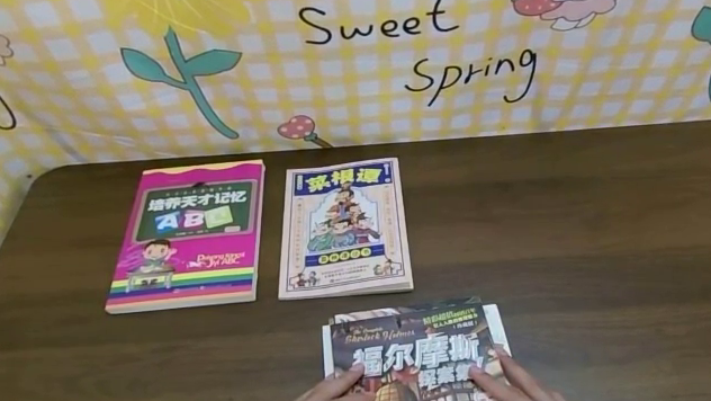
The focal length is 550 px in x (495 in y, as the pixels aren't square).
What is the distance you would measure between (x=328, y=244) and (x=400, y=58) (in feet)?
0.80

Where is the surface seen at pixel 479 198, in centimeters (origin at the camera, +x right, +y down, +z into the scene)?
(15.4, -0.2, 67.0)

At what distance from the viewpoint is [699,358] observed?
0.50 meters

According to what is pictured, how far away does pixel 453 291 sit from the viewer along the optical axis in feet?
1.88

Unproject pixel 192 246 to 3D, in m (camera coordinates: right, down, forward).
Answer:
(-0.184, 0.059, 0.634)

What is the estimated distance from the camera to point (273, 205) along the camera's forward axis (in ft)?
2.24

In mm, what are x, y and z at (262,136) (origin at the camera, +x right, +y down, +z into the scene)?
(-121, -92, 739)

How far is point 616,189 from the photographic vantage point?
2.153ft

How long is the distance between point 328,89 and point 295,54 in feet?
0.23

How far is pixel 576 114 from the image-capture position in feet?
2.34

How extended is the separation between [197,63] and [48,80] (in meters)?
0.16

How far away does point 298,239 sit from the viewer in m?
0.64

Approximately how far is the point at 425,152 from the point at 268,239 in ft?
0.82

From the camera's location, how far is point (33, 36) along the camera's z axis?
1.899 ft

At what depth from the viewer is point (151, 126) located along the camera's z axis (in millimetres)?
701

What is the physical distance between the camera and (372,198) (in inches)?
25.96

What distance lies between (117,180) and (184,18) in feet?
0.96
